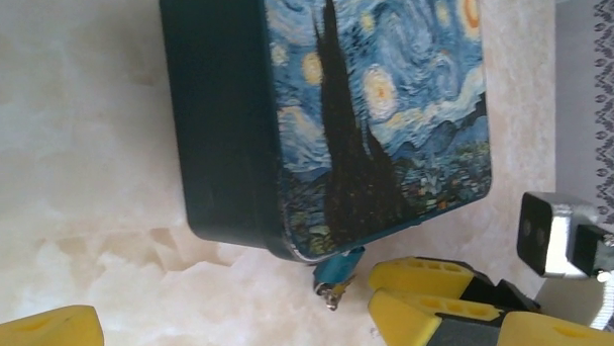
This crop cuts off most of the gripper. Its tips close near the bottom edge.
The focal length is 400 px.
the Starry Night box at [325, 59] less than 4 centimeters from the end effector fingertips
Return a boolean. false
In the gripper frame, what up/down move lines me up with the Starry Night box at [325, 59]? 4.9 centimeters up
